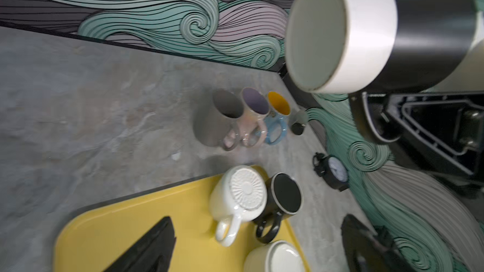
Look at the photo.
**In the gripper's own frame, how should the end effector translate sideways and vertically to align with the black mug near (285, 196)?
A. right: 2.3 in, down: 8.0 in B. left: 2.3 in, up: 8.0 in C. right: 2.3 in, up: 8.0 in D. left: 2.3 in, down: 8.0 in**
A

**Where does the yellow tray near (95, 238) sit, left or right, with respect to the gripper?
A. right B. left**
B

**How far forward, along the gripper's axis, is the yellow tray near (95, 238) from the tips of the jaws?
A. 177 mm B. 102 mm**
B

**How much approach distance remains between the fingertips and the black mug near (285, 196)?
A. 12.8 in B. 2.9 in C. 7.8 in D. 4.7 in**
C

